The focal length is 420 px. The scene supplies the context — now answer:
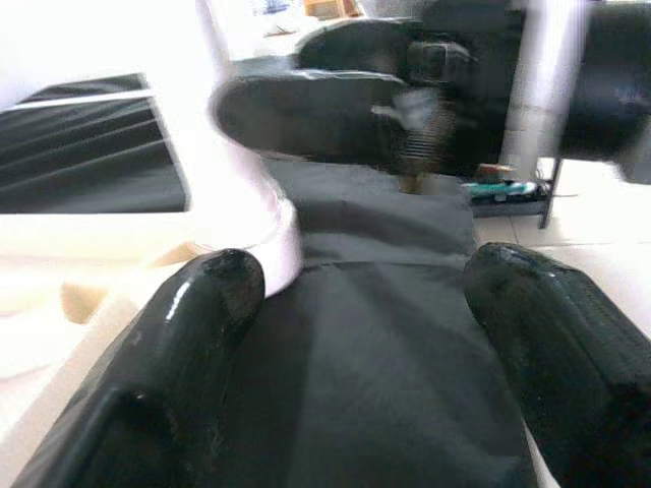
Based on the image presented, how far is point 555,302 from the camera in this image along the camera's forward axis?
6.8 cm

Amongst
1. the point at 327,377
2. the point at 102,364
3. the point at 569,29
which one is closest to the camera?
the point at 102,364

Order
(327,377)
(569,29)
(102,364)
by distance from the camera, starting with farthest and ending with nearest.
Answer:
(327,377) → (569,29) → (102,364)

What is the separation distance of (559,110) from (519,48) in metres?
0.020

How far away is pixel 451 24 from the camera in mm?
113

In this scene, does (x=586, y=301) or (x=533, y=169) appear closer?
(x=586, y=301)

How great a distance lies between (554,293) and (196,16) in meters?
0.164

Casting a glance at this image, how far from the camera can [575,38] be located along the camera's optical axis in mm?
103

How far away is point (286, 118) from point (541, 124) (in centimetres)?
7.2

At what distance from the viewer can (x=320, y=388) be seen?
186mm

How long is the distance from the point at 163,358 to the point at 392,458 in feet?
0.402

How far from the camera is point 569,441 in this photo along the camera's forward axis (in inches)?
2.52

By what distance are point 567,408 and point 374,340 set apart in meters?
0.141

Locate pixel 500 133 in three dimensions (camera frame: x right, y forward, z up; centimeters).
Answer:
(4.9, 11.9, 3.0)

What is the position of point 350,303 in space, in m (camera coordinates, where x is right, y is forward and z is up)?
(0.012, 0.226, -0.035)

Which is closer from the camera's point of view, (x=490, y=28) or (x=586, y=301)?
(x=586, y=301)

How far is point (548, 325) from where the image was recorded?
6.8 cm

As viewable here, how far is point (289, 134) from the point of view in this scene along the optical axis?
0.126 metres

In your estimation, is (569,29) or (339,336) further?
(339,336)

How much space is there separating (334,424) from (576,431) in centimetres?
12.4

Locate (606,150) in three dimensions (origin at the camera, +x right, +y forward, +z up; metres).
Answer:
(0.079, 0.117, 0.025)

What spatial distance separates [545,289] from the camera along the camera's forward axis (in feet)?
0.232

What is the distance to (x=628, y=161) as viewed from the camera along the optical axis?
11.4cm
